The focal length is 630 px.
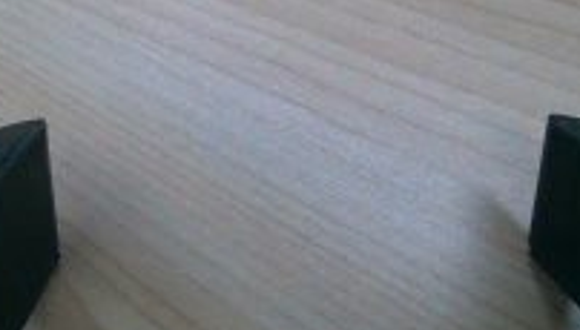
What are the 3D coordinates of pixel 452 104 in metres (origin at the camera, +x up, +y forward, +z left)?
(0.012, 0.120, -0.030)

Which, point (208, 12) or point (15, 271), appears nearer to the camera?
point (15, 271)

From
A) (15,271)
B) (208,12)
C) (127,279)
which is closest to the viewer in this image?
(15,271)

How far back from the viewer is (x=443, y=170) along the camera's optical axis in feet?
0.375

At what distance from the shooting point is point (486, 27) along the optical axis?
12.8 centimetres

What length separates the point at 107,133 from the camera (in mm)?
112

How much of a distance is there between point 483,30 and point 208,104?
0.190ft

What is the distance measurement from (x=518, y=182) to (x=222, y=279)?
5.5 centimetres

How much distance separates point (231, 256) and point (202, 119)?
26 mm

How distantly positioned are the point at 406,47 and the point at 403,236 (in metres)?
0.039

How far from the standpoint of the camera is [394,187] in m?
0.112

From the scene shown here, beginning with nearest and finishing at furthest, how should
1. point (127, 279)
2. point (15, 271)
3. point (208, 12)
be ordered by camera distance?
point (15, 271) < point (127, 279) < point (208, 12)

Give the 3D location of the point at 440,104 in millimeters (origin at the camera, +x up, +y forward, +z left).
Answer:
(12, 120, -28)

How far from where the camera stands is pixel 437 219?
111 mm

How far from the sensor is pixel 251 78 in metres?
0.119

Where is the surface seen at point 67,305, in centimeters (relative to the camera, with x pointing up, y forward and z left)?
(-2.2, 10.0, 3.6)

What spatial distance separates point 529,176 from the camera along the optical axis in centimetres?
11.5

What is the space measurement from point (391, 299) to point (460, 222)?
0.73 inches

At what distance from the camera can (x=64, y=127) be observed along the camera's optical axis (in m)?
0.112

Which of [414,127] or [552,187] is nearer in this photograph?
[552,187]

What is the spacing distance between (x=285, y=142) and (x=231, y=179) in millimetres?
12

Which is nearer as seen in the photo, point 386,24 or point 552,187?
point 552,187

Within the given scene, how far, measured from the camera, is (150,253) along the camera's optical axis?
0.104 m
